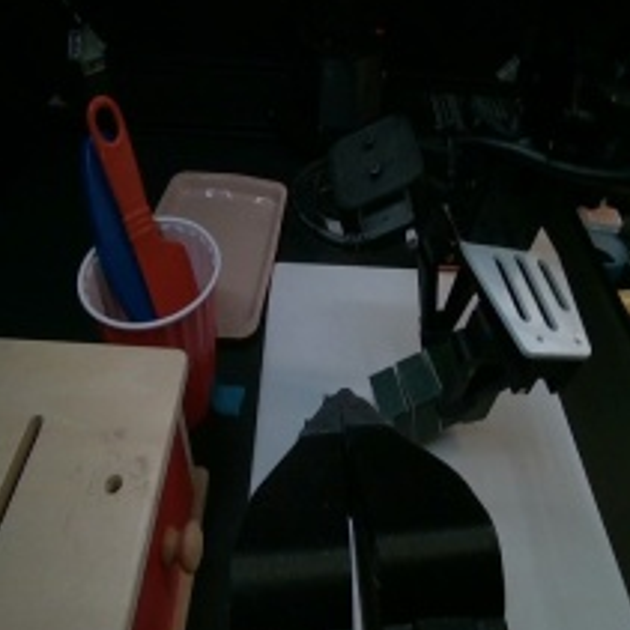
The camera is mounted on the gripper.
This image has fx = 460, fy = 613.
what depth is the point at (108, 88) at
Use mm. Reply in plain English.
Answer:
Approximately 695mm.
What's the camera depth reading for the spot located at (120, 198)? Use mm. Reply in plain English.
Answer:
Around 280mm.
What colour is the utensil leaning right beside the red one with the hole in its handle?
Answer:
Blue
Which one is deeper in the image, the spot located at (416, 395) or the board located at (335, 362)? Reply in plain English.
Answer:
The board is deeper.
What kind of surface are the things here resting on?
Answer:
They are on a dark surface, part of which is covered by a white sheet.
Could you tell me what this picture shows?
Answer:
A dimly lit workspace seen past black gripper jaws, with a cup of red and blue utensils, a pinkish tray, a wooden box with a knob, and a dark green blocky object near a slotted metal piece on a white sheet.
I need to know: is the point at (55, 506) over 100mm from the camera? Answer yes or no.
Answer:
Yes
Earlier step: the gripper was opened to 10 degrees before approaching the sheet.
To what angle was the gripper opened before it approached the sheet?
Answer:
The gripper was opened to 10 degrees.
